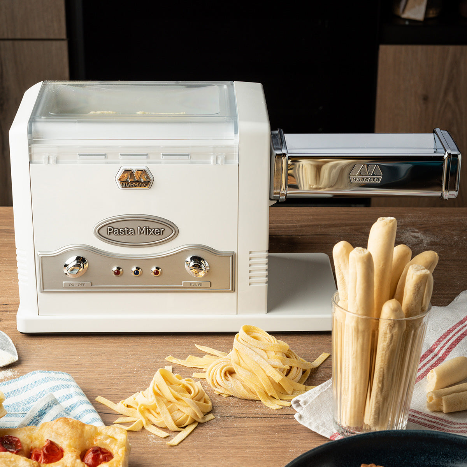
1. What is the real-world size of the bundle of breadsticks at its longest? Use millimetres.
approximately 182 mm
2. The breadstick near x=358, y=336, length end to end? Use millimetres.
approximately 154 mm
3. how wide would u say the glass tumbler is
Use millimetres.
approximately 100 mm
